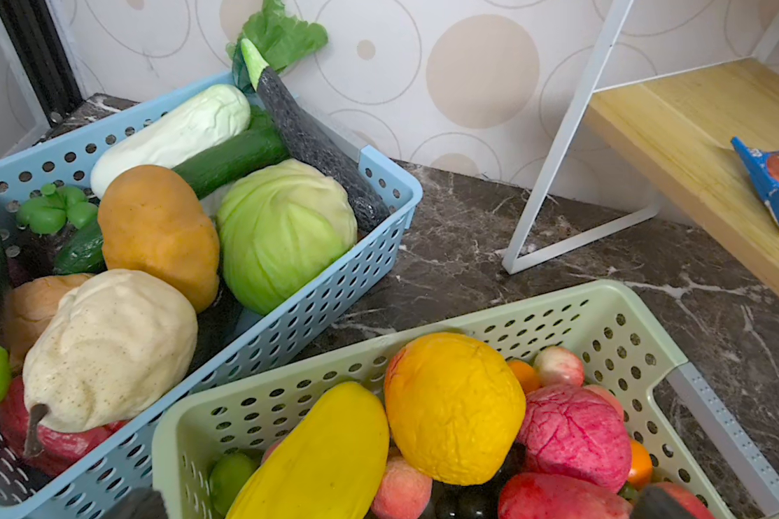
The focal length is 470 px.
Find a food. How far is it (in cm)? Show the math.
Location: (452, 387)
Edges: (385, 380), (516, 434)
Size in pixels = sqrt((516 - 385)^2 + (434 - 380)^2) = 142 px
Physical size ≈ 6.9 cm
Distance from the camera = focal length * physical size / size in pixels = 470 * 6.9 / 142 = 22.8 cm
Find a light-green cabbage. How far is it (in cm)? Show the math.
Location: (284, 212)
Edges: (221, 271), (337, 182)
Size in pixels = sqrt((337 - 221)^2 + (271 - 182)^2) = 146 px
Physical size ≈ 9.1 cm
Distance from the camera = focal length * physical size / size in pixels = 470 * 9.1 / 146 = 29.3 cm
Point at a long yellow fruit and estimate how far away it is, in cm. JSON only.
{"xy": [303, 501], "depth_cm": 20.3}
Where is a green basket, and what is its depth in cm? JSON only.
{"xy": [592, 317], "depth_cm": 33.2}
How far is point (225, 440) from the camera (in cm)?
26.4
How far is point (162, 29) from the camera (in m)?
0.46
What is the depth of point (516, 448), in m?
0.28
